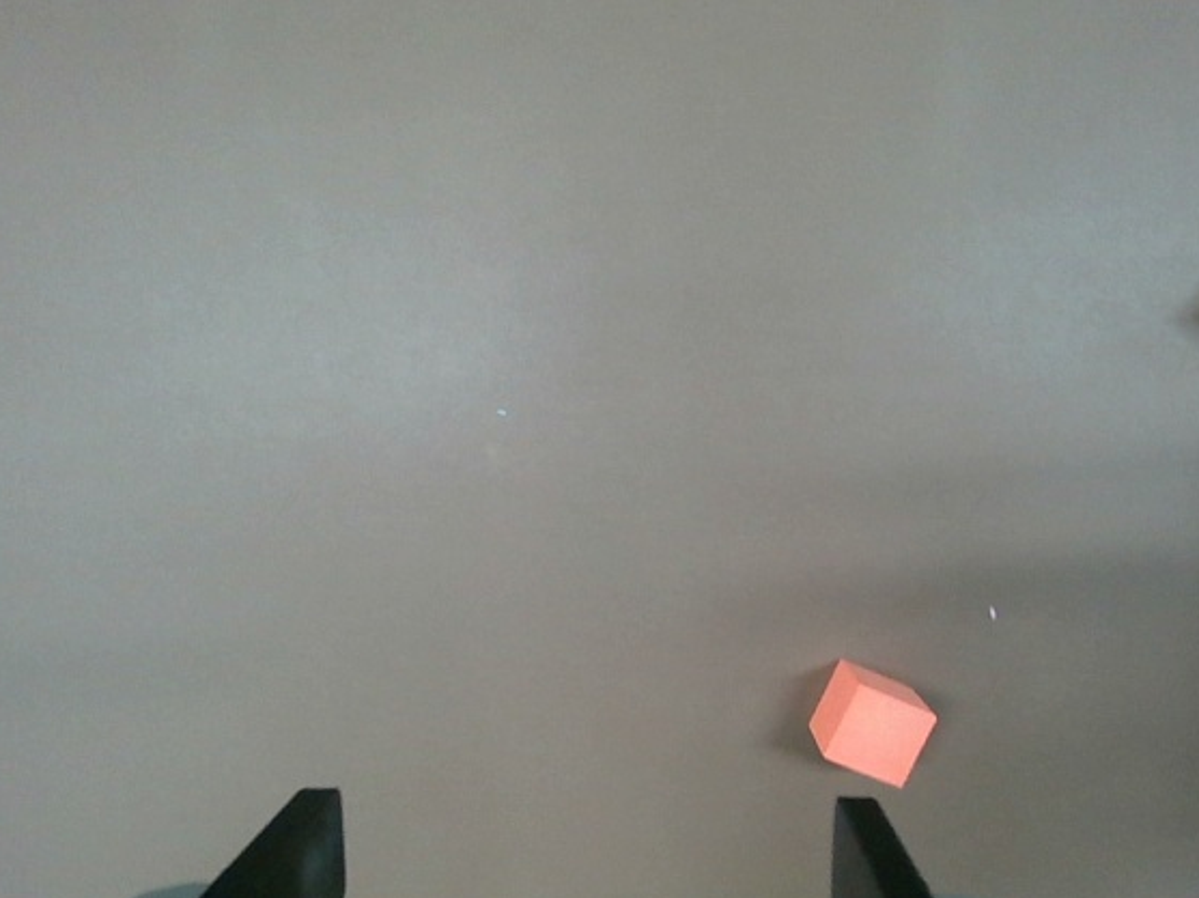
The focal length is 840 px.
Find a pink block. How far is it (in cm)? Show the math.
Pixel: (872, 724)
Edge pixels: (821, 701), (919, 747)
Size in pixels = sqrt((919 - 821)^2 + (747 - 701)^2) = 108 px
Real size: about 7.5 cm
Distance = focal length * real size / size in pixels = 840 * 7.5 / 108 = 58.3 cm
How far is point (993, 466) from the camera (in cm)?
62.0
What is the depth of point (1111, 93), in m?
0.578
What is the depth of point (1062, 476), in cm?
62.2
